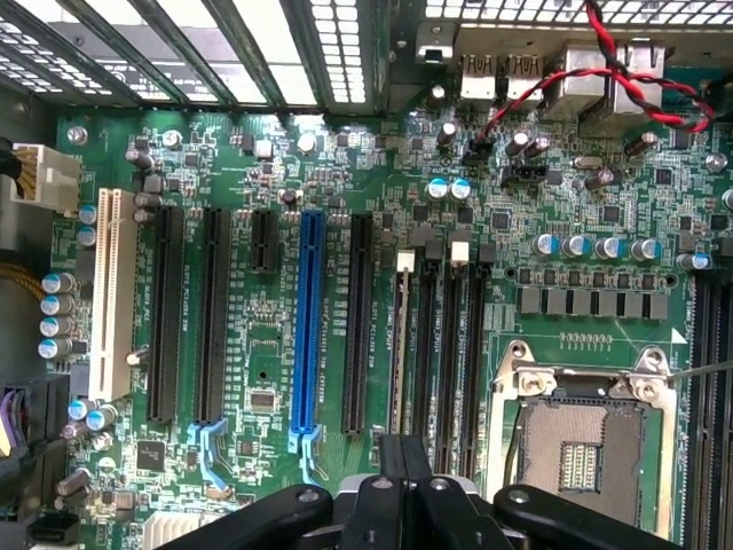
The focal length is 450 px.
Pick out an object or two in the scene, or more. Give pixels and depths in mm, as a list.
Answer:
- motherboard (345, 160): 192 mm
- ram (401, 332): 187 mm
- processor socket (584, 440): 186 mm

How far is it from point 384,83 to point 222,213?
81 millimetres

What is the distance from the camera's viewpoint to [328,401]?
7.57 inches

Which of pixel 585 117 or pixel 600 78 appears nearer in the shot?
pixel 600 78

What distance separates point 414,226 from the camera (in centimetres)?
18.9

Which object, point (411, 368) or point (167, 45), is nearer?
point (167, 45)

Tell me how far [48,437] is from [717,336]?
27.7 centimetres

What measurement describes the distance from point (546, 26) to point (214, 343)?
17.1 centimetres

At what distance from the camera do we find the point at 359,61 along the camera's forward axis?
0.144 meters

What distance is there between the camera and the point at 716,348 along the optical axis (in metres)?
0.182

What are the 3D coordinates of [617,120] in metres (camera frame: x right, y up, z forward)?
(0.094, 0.059, 0.166)

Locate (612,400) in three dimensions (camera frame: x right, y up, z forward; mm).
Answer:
(102, -50, 185)

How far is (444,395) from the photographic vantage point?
0.188 metres

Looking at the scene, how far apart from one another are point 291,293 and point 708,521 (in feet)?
0.648

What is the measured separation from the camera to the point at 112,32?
136 mm

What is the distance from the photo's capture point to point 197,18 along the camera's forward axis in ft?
0.414

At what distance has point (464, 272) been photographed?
18.5 cm

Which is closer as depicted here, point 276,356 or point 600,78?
point 600,78
